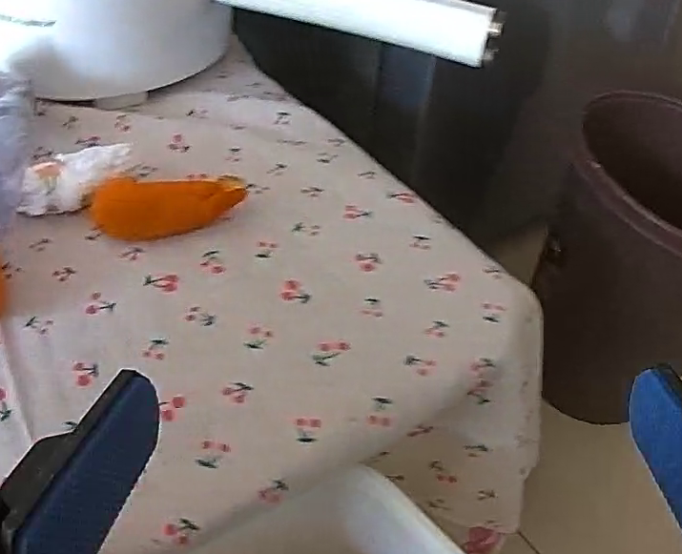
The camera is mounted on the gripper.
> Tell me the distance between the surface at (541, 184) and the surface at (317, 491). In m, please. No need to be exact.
My estimate is 0.55 meters.
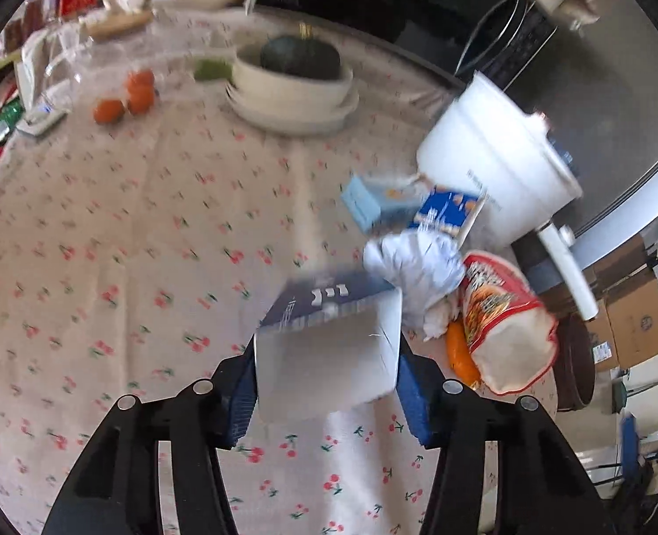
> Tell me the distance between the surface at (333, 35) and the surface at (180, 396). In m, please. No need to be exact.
My estimate is 0.46 meters.
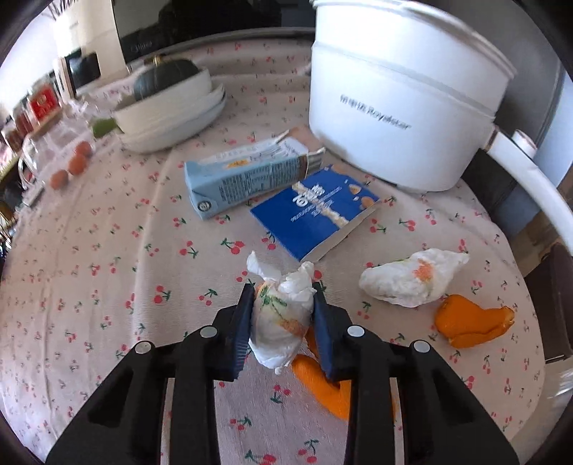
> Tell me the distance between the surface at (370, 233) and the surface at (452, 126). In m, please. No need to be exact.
My estimate is 0.12 meters.
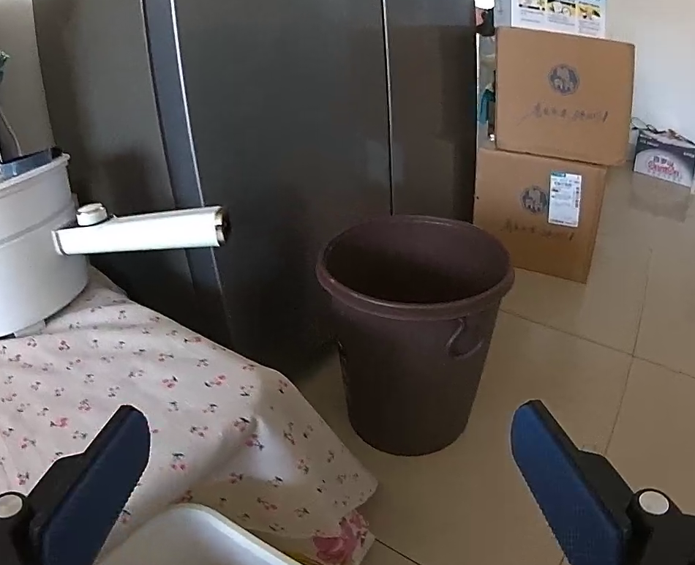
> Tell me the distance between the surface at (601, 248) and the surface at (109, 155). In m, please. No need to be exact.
My estimate is 1.28 meters.
